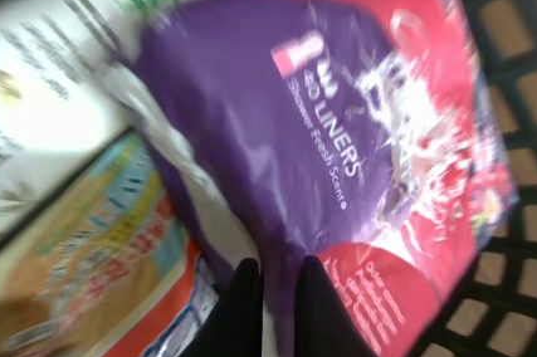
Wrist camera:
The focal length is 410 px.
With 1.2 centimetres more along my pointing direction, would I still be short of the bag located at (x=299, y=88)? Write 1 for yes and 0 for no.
1
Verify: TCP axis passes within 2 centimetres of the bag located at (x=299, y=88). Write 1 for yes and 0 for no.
0
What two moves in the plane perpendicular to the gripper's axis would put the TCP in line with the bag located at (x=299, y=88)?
right 0.8 centimetres / up 3.9 centimetres
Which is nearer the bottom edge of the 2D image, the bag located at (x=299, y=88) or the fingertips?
the fingertips
